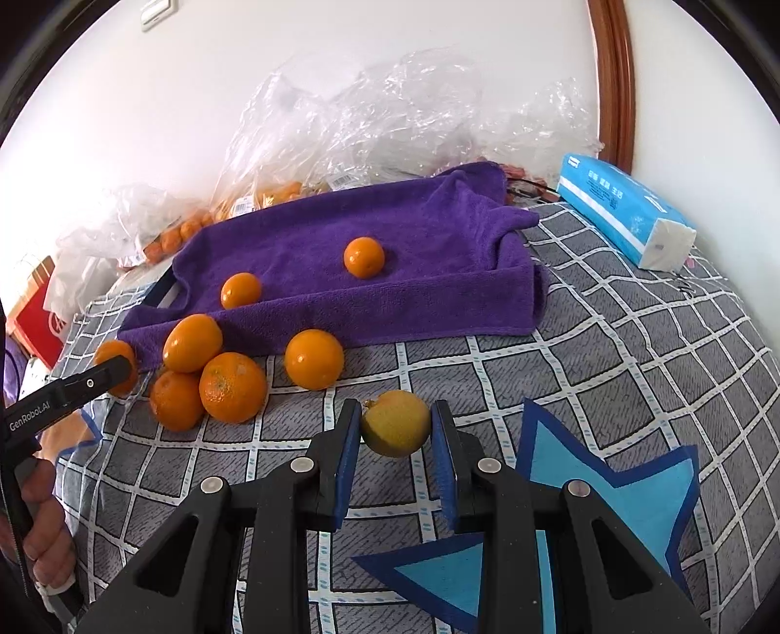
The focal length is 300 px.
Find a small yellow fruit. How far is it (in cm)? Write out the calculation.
Pixel: (396, 421)
Edges: (388, 456), (404, 390)
Size in the image = √((404 − 388)² + (456 − 390)²) = 68 px
True size ≈ 2.7 cm
Distance from the camera = focal length × true size / size in the image = 300 × 2.7 / 68 = 11.9 cm
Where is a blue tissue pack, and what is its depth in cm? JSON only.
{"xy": [640, 223], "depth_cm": 18.1}
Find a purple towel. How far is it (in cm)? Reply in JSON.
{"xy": [437, 263], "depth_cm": 23.1}
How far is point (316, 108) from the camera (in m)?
0.33
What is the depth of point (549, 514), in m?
0.06
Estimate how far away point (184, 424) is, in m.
0.14
